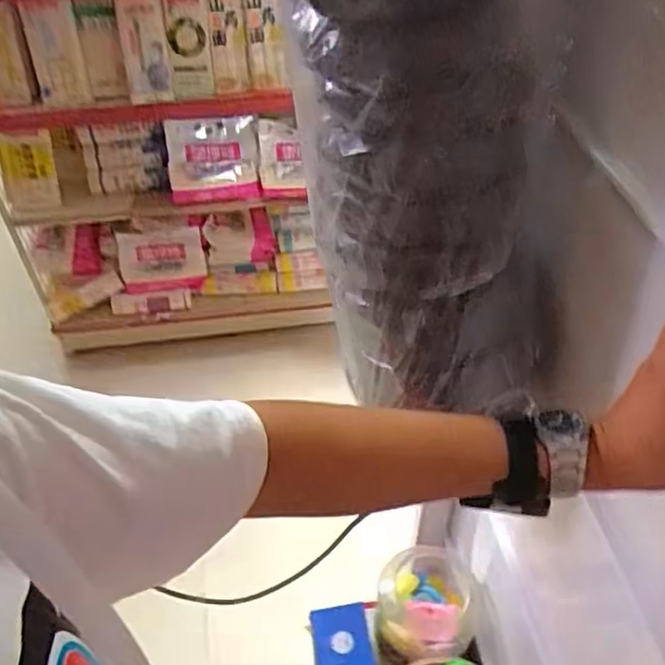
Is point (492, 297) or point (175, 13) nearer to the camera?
point (492, 297)

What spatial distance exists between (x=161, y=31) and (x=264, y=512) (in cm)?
134.1

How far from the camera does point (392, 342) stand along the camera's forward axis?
2.063 feet

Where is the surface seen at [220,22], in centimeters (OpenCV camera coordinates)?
(-24.9, -69.2, 149.3)

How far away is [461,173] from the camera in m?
0.548

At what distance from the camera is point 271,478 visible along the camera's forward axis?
0.460m

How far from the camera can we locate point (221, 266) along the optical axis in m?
2.112

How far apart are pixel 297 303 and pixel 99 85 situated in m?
0.843

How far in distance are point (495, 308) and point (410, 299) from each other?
0.099 meters

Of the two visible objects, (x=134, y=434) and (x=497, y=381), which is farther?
(x=497, y=381)

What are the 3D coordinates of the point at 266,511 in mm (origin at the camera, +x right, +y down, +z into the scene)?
(-46, 125, 468)

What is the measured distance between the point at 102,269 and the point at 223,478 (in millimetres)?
1720

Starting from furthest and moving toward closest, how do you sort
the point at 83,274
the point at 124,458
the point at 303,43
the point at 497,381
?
the point at 83,274
the point at 497,381
the point at 303,43
the point at 124,458

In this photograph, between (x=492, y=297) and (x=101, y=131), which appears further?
(x=101, y=131)

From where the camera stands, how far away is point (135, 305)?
2.081m

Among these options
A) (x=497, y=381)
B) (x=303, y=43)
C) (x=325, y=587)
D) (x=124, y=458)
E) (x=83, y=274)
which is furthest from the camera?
(x=83, y=274)

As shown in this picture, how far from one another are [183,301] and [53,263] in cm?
38.8

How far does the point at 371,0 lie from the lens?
0.466 metres

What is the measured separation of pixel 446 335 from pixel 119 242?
4.976 feet

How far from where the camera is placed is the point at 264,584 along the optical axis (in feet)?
4.494

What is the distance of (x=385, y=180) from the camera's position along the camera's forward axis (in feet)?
1.808

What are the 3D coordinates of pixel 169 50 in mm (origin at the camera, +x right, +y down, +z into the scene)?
(-374, -646, 1532)

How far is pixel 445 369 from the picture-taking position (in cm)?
65.8
